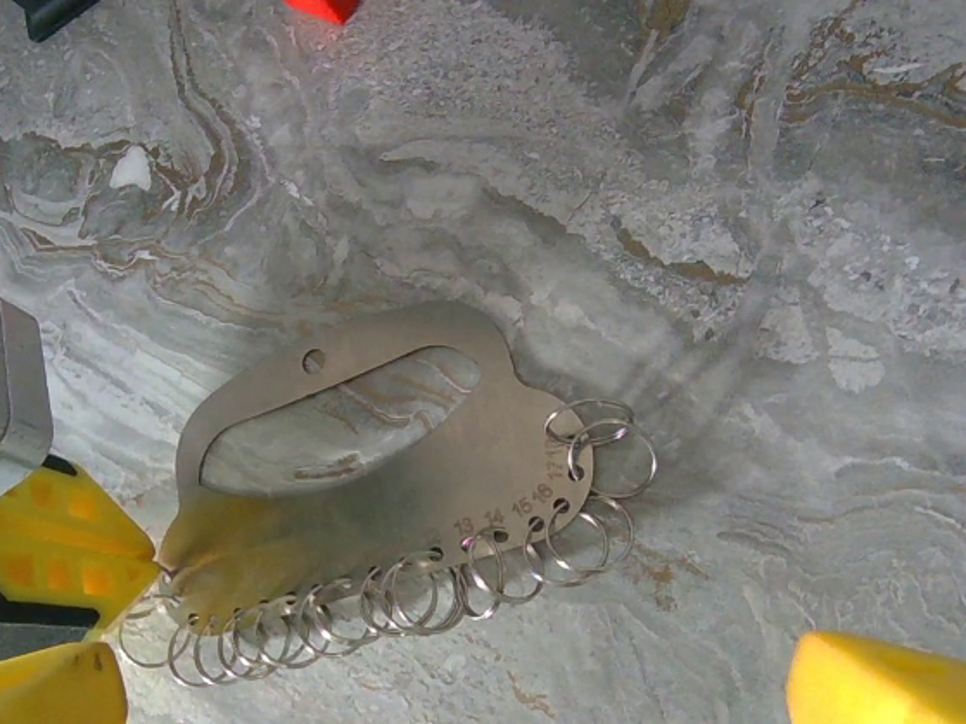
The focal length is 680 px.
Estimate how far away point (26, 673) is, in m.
0.081
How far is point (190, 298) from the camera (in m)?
0.241
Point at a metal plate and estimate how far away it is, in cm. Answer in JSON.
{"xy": [484, 470], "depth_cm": 19.4}
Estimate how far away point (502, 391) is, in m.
0.195
